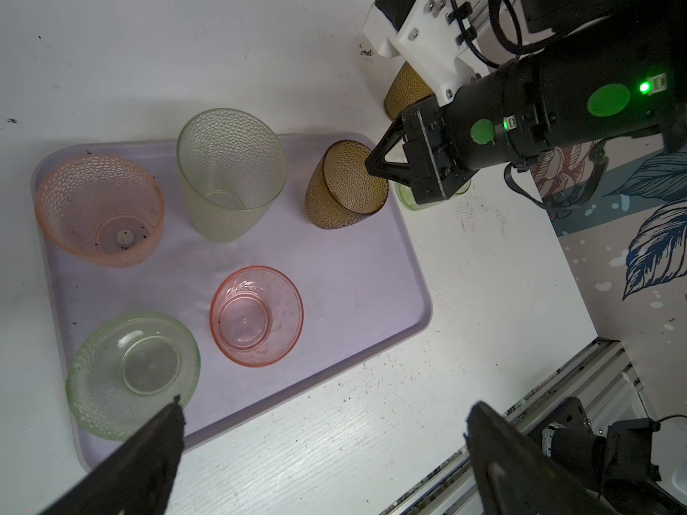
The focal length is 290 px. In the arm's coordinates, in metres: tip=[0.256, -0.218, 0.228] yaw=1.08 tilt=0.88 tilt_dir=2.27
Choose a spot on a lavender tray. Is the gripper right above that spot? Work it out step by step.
Lavender tray: pixel (360, 290)
Spot straight below the gripper: (229, 377)
Error right in the image ≈ 0.147 m
Error up in the image ≈ 0.091 m
Image right, in the arm's axes = (cos(yaw), sin(yaw)) = (cos(1.08), sin(1.08)) = (0.471, 0.882)
Image up, in the arm's axes = (-sin(yaw), cos(yaw)) = (-0.882, 0.471)
Move = error right * image right + error up * image up = 0.147 * (0.471, 0.882) + 0.091 * (-0.882, 0.471) = (-0.011, 0.173) m
Target = tip + move = (0.256, -0.218) + (-0.011, 0.173) = (0.245, -0.045) m
Length of the move = sqrt((-0.011)^2 + 0.173^2) = 0.173 m
Lined up (within 0.02 m)? 0.173 >= 0.02, so no
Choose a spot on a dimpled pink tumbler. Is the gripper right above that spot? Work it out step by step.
Dimpled pink tumbler: pixel (97, 209)
Spot straight below the gripper: (229, 377)
Error right in the image ≈ -0.126 m
Error up in the image ≈ 0.131 m
Image right, in the arm's axes = (cos(yaw), sin(yaw)) = (cos(1.08), sin(1.08)) = (0.471, 0.882)
Image up, in the arm's axes = (-sin(yaw), cos(yaw)) = (-0.882, 0.471)
Move = error right * image right + error up * image up = -0.126 * (0.471, 0.882) + 0.131 * (-0.882, 0.471) = (-0.175, -0.049) m
Target = tip + move = (0.256, -0.218) + (-0.175, -0.049) = (0.081, -0.267) m
Length of the move = sqrt((-0.175)^2 + (-0.049)^2) = 0.182 m
Lined up (within 0.02 m)? 0.182 >= 0.02, so no
